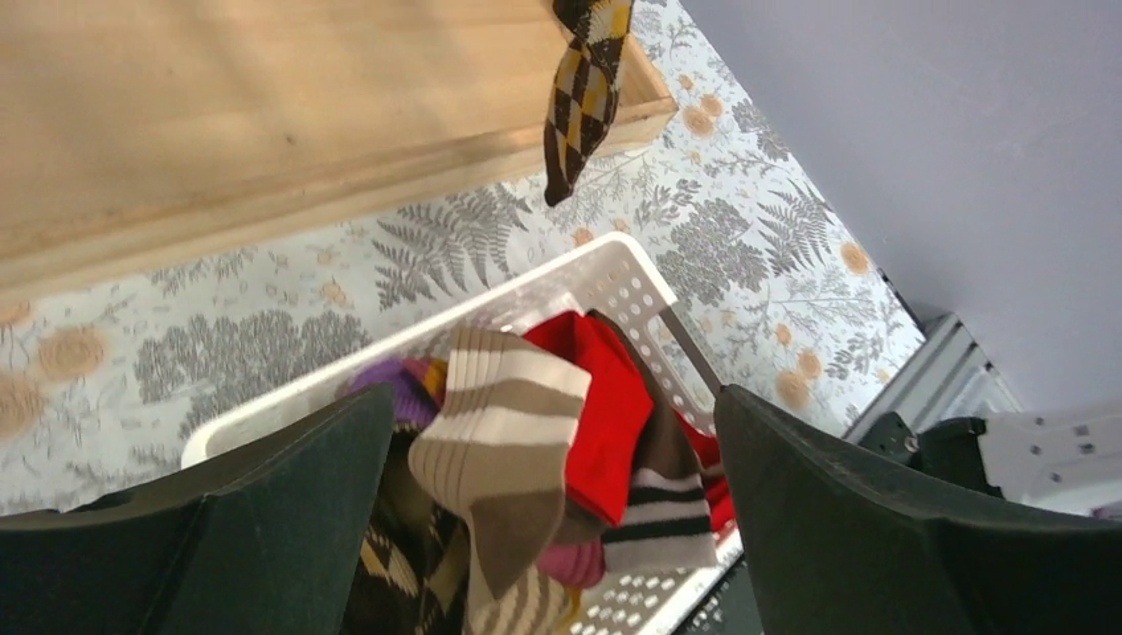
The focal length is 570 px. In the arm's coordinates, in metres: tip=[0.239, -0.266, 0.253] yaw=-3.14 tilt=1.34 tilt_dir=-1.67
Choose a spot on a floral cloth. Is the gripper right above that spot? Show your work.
Floral cloth: at (138, 353)
Where the gripper would land: (442, 474)
Error right in the image ≈ -0.156 m
Error up in the image ≈ 0.074 m
Image right, in the arm's axes = (cos(yaw), sin(yaw)) = (cos(-3.14), sin(-3.14)) = (-1.000, -0.002)
Image up, in the arm's axes = (-sin(yaw), cos(yaw)) = (0.002, -1.000)
Move = error right * image right + error up * image up = -0.156 * (-1.000, -0.002) + 0.074 * (0.002, -1.000) = (0.156, -0.074) m
Target = tip + move = (0.239, -0.266) + (0.156, -0.074) = (0.395, -0.340) m
Distance to move = sqrt(0.156^2 + (-0.074)^2) = 0.173 m
Lined up (within 0.02 m)? 0.173 >= 0.02, so no
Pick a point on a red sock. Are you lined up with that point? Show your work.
Red sock: at (574, 336)
Where the gripper would land: (442, 474)
Error right in the image ≈ 0.080 m
Error up in the image ≈ 0.094 m
Image right, in the arm's axes = (cos(yaw), sin(yaw)) = (cos(-3.14), sin(-3.14)) = (-1.000, -0.002)
Image up, in the arm's axes = (-sin(yaw), cos(yaw)) = (0.002, -1.000)
Move = error right * image right + error up * image up = 0.080 * (-1.000, -0.002) + 0.094 * (0.002, -1.000) = (-0.080, -0.094) m
Target = tip + move = (0.239, -0.266) + (-0.080, -0.094) = (0.159, -0.360) m
Distance to move = sqrt((-0.080)^2 + (-0.094)^2) = 0.123 m
Lined up (within 0.02 m)? 0.123 >= 0.02, so no
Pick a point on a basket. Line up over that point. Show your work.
Basket: at (601, 278)
Where the gripper would land: (442, 474)
Error right in the image ≈ 0.121 m
Error up in the image ≈ 0.166 m
Image right, in the arm's axes = (cos(yaw), sin(yaw)) = (cos(-3.14), sin(-3.14)) = (-1.000, -0.002)
Image up, in the arm's axes = (-sin(yaw), cos(yaw)) = (0.002, -1.000)
Move = error right * image right + error up * image up = 0.121 * (-1.000, -0.002) + 0.166 * (0.002, -1.000) = (-0.121, -0.166) m
Target = tip + move = (0.239, -0.266) + (-0.121, -0.166) = (0.118, -0.432) m
Distance to move = sqrt((-0.121)^2 + (-0.166)^2) = 0.205 m
Lined up before moving (within 0.02 m)? 0.205 >= 0.02, so no
